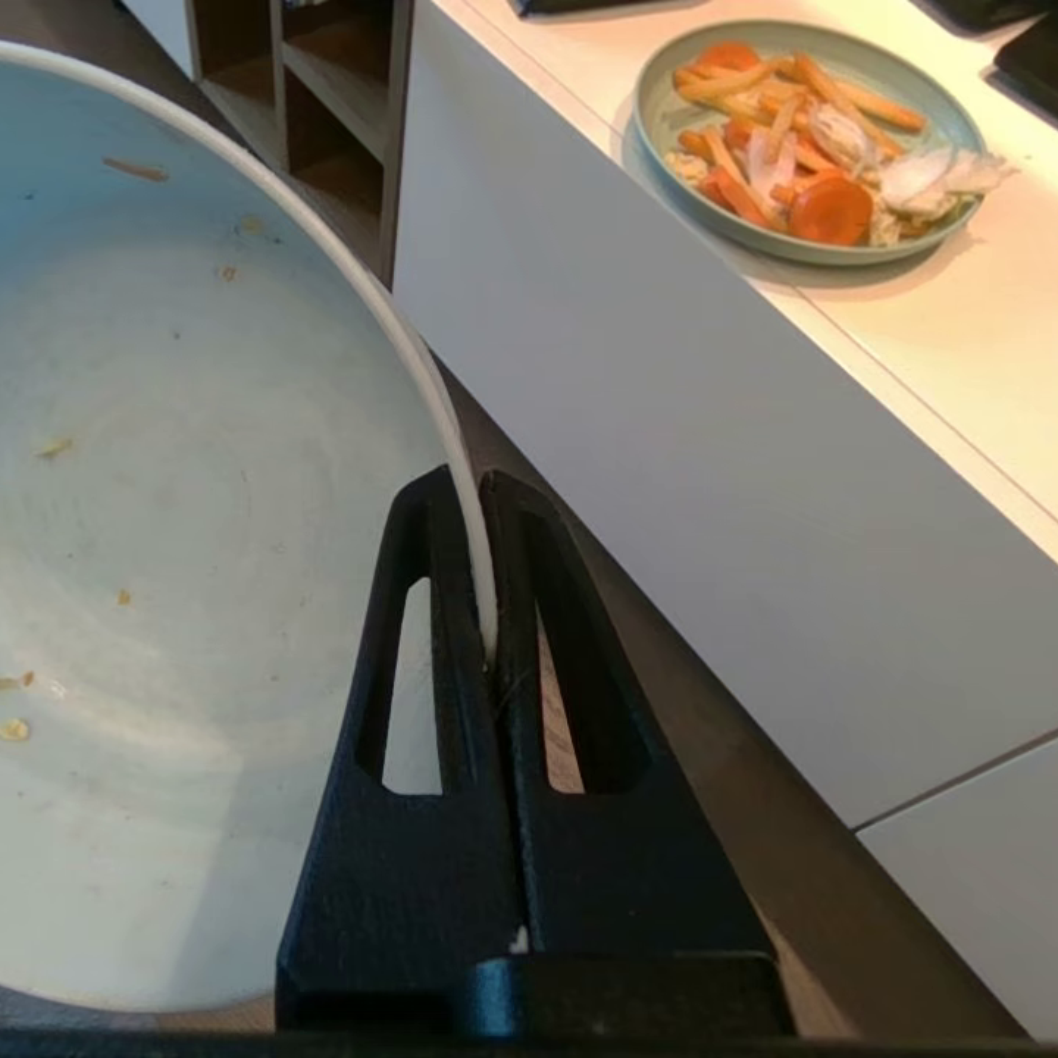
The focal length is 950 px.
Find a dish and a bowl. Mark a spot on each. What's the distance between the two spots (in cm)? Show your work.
Dish: pixel (808, 137), depth ≈ 51.5 cm
Bowl: pixel (847, 56), depth ≈ 56.1 cm
Offset across the image ≈ 8.1 cm
Depth offset = 56.1 - 51.5 = 4.6 cm
Total distance = √(offset across the image² + depth offset²) = √(8.1² + 4.6²) = 9.3 cm
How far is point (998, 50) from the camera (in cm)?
61.0
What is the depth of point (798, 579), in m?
0.57
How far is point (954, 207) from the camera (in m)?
0.49
